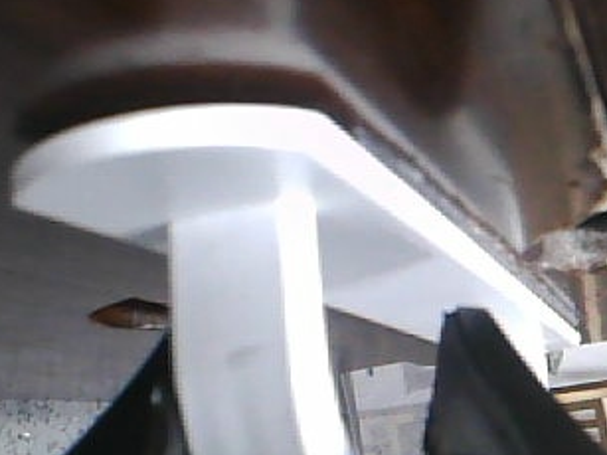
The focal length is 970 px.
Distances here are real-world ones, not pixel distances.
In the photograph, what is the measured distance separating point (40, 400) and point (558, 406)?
25.2 centimetres

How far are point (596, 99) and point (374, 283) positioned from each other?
4.6 cm

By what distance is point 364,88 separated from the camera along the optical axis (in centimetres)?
8.5

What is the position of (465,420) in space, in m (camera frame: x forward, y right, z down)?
(0.097, 0.016, 0.018)

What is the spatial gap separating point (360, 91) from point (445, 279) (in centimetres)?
6.2

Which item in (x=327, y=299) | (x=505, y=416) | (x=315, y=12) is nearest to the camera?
(x=315, y=12)

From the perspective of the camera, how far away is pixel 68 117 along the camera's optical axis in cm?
8.0

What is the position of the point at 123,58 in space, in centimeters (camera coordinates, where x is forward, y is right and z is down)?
(7.2, -1.3, -1.3)

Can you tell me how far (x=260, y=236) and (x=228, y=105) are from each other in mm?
14

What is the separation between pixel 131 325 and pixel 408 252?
0.094 m

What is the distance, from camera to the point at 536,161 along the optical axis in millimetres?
117

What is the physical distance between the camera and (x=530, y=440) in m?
0.087

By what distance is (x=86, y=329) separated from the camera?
0.606ft

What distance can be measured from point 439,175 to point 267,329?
37mm

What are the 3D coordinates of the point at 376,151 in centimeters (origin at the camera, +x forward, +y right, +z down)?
(9.5, 0.7, -0.7)

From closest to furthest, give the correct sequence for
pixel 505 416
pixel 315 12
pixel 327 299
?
pixel 315 12, pixel 505 416, pixel 327 299

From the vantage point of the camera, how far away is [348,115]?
90 mm

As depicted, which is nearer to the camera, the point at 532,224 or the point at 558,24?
the point at 558,24

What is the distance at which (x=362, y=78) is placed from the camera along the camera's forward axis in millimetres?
82

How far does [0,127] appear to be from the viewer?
8.1cm

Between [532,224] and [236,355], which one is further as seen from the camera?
[532,224]

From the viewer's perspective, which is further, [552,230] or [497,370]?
[552,230]

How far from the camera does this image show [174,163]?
3.08 inches
